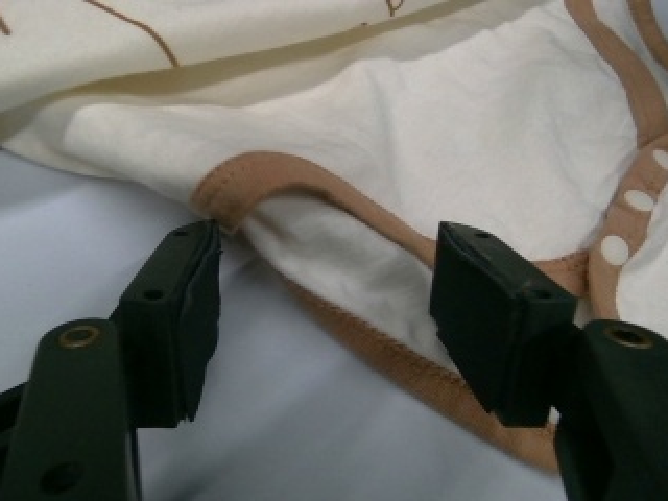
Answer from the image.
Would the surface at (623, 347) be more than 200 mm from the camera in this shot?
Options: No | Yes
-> No
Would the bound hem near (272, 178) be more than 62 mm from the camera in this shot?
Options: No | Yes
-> Yes
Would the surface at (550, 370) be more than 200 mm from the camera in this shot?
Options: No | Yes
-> No
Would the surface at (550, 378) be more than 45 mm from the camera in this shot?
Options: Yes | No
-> Yes
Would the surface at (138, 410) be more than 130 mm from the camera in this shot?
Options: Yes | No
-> No
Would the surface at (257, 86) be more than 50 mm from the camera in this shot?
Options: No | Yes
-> Yes
